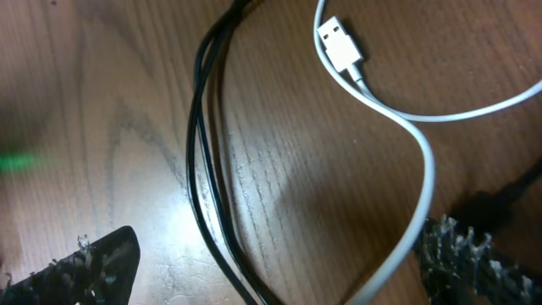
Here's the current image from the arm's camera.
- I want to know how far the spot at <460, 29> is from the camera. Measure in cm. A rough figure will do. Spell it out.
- Thirteen centimetres.
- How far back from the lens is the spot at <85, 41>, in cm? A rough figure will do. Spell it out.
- Twenty centimetres.
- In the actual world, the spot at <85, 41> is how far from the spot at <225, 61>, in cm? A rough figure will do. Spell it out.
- Twelve centimetres.
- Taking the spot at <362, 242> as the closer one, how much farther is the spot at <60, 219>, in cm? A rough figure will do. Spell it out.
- Six centimetres.
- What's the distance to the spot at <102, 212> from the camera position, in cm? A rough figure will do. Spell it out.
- Nineteen centimetres.
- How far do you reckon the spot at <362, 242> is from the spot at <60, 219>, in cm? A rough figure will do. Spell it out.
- Twenty-one centimetres.
